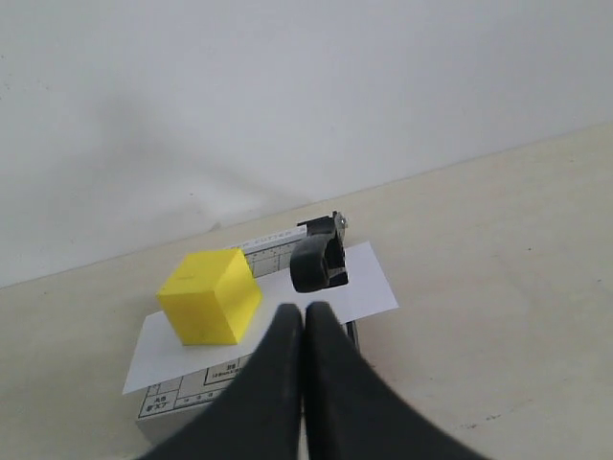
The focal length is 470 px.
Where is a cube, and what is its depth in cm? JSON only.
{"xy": [209, 299], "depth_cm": 40.1}
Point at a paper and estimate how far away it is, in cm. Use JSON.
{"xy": [160, 359], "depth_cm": 43.7}
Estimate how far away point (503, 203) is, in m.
0.55
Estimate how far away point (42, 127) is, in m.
0.64
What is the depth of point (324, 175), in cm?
67.7
